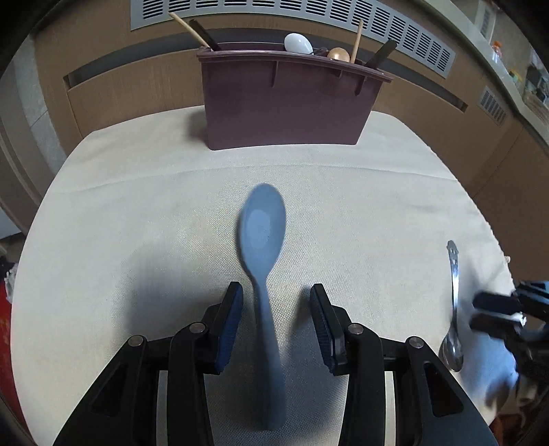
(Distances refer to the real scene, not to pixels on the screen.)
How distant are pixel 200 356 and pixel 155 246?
99 millimetres

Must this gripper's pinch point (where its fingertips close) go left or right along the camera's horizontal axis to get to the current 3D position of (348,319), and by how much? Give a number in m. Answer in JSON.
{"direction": "right", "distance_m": 0.033}

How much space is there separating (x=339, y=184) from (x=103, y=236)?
21.5cm

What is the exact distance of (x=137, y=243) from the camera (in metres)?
0.132

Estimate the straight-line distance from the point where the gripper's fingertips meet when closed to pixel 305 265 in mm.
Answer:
26

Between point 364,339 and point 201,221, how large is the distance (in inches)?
5.12

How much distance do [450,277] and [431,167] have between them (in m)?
0.193

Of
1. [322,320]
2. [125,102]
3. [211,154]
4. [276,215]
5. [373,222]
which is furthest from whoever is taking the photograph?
[125,102]

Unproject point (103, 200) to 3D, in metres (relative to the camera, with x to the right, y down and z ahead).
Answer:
(-0.161, -0.029, 0.147)

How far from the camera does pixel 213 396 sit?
0.286 feet

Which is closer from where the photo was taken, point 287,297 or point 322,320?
point 322,320

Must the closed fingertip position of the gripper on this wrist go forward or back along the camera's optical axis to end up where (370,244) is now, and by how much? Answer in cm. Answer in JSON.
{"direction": "forward", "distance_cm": 2.6}

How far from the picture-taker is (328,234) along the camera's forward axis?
15.7 centimetres

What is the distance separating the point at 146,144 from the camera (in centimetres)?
19.7

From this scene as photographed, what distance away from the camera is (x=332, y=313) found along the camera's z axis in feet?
0.286

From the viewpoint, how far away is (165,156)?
0.611 ft

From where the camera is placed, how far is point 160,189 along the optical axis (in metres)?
0.162

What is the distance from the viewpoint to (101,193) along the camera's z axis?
0.495ft

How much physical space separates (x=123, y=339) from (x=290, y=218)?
14.8 centimetres

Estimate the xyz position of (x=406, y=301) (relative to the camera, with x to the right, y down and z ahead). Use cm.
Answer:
(10.0, 5.3, 13.2)

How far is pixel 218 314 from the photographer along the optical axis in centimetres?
8.3

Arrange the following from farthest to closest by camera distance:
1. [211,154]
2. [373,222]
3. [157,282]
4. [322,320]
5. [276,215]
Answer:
[211,154] → [373,222] → [276,215] → [157,282] → [322,320]

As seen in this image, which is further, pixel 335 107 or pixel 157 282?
pixel 335 107

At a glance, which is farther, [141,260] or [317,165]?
[317,165]

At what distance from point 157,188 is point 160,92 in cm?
20.2

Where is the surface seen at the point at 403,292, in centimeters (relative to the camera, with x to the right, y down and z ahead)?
(9.8, 4.7, 13.6)

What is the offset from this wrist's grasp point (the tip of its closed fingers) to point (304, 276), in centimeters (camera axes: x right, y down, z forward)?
(2.0, -0.6, 0.5)
